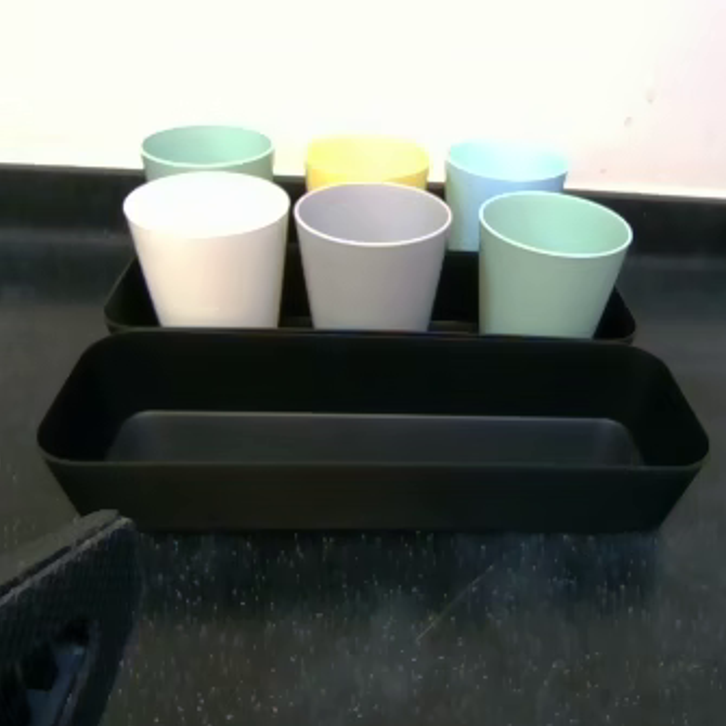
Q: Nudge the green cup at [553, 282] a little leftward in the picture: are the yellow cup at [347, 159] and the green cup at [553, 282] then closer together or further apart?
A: Closer together.
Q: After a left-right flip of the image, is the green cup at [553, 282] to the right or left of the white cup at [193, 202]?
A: Left.
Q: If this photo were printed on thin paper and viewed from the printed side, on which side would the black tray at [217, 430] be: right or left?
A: Left.
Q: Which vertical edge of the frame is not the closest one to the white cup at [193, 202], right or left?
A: Right.
